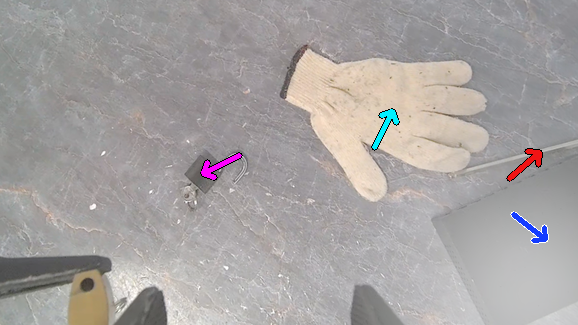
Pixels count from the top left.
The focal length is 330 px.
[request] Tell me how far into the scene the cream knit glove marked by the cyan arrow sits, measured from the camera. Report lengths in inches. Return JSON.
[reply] {"estimate_in": 14.5}
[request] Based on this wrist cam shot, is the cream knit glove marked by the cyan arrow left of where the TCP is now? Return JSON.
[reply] {"estimate": false}
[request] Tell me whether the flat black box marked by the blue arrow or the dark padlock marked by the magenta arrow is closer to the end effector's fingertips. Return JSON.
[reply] {"estimate": "dark padlock"}
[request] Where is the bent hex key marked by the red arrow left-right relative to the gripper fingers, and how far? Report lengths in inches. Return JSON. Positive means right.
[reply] {"right_in": 11.5}
